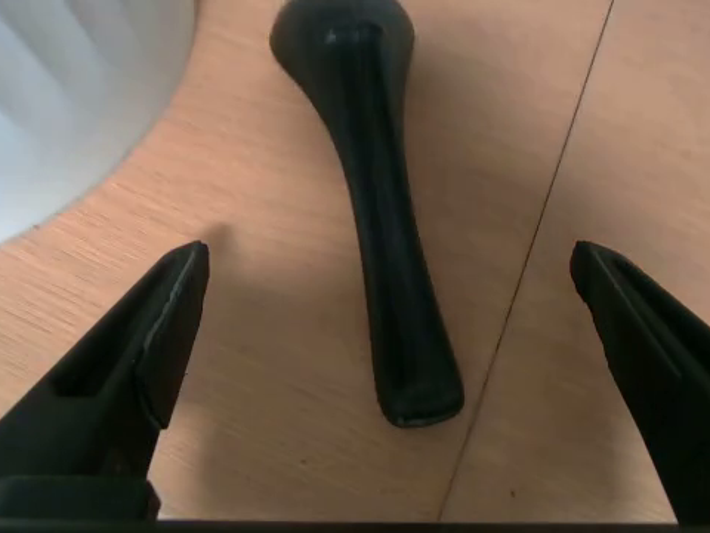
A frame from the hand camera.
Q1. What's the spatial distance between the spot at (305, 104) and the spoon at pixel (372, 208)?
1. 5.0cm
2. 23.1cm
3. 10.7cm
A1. 1

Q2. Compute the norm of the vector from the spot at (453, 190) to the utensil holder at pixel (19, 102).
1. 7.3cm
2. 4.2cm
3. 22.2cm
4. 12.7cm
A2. 4

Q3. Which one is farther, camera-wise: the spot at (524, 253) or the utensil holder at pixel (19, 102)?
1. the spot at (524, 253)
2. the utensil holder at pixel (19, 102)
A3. 1

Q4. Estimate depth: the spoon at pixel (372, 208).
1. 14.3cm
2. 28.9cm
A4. 1

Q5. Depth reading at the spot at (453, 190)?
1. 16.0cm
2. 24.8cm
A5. 1

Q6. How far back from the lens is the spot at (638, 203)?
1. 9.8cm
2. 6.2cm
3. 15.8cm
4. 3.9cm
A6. 3

